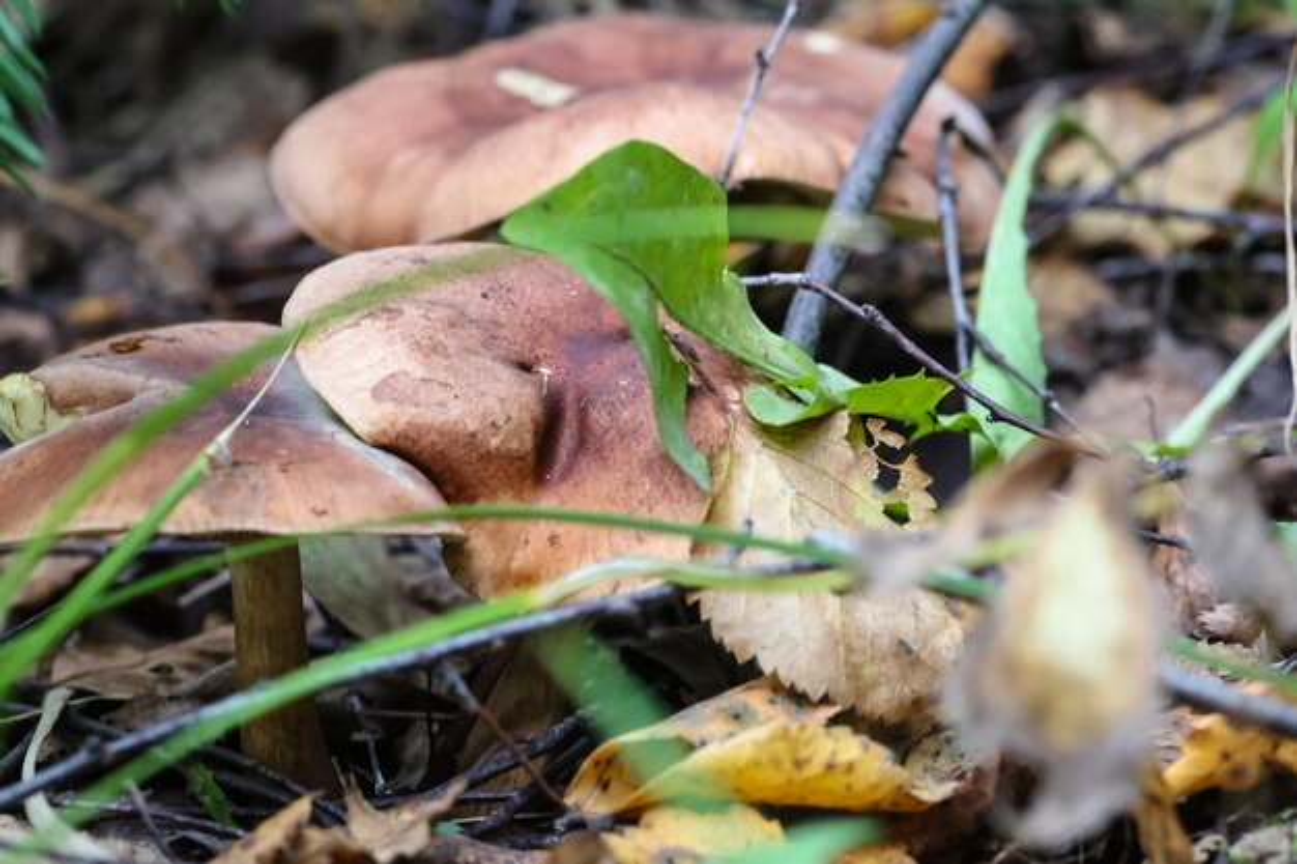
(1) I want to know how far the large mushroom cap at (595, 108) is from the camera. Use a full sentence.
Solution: From the lens, the large mushroom cap at (595, 108) is about 0.370 meters away.
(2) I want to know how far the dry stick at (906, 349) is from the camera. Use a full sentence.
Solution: From the lens, the dry stick at (906, 349) is about 0.303 meters away.
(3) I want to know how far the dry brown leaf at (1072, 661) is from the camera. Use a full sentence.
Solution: From the lens, the dry brown leaf at (1072, 661) is about 0.197 meters away.
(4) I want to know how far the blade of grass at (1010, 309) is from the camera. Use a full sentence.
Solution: From the lens, the blade of grass at (1010, 309) is about 0.360 meters away.
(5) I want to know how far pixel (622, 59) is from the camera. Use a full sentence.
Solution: From the lens, pixel (622, 59) is about 0.435 meters away.
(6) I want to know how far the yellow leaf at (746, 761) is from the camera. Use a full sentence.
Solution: From the lens, the yellow leaf at (746, 761) is about 0.259 meters away.
